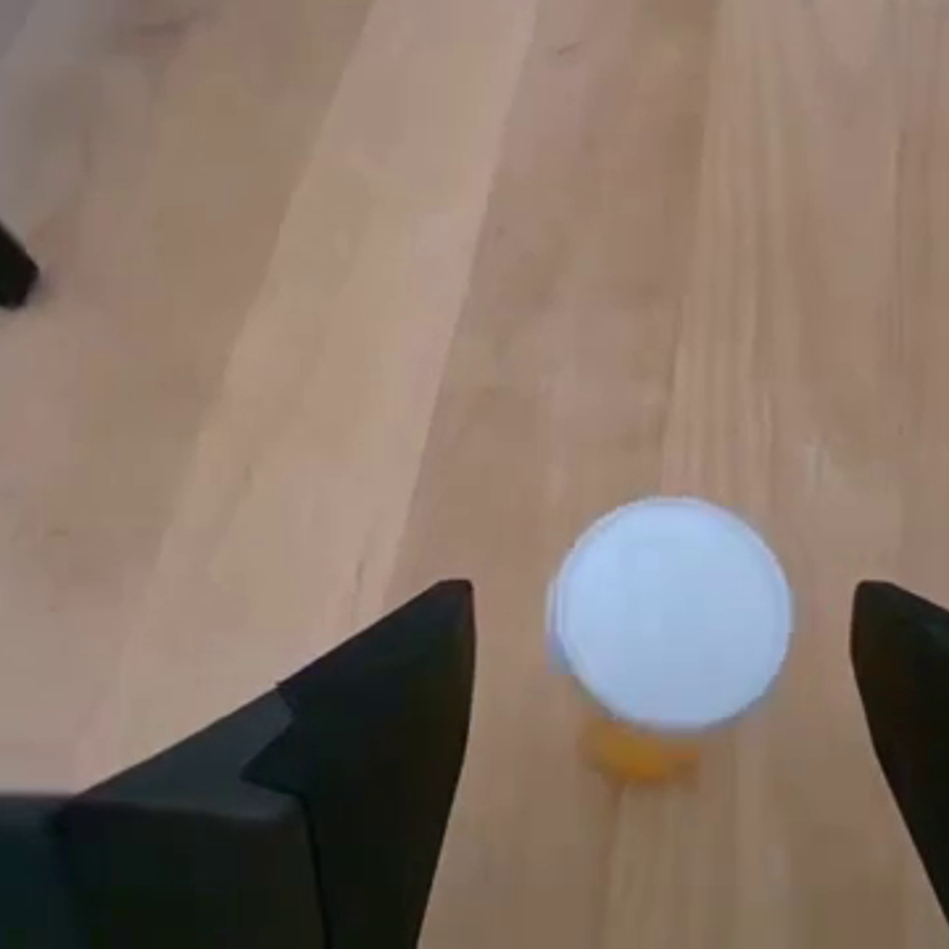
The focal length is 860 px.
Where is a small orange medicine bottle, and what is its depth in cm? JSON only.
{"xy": [670, 615], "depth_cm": 9.0}
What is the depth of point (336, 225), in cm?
19.7
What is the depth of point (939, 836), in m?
0.085
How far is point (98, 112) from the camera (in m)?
0.216
